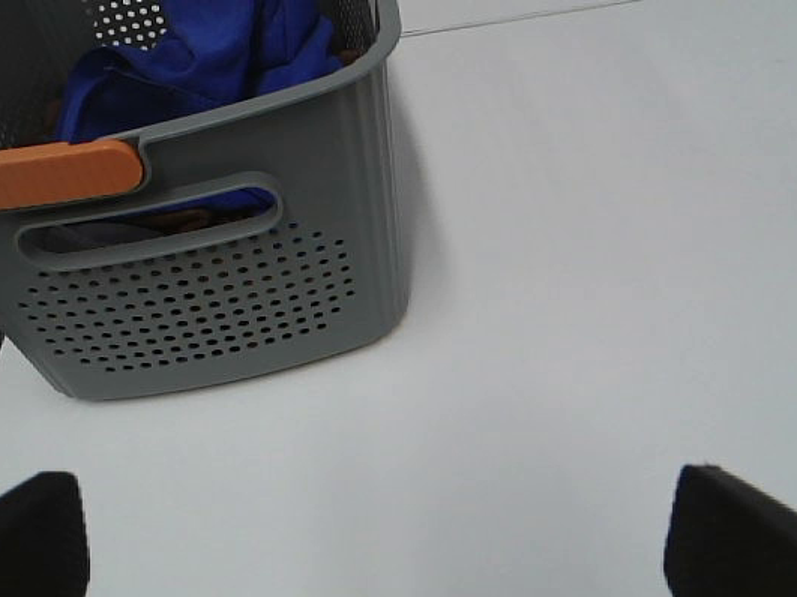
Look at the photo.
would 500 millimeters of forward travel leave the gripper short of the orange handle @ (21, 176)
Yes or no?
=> no
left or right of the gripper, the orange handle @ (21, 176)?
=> Easy: left.
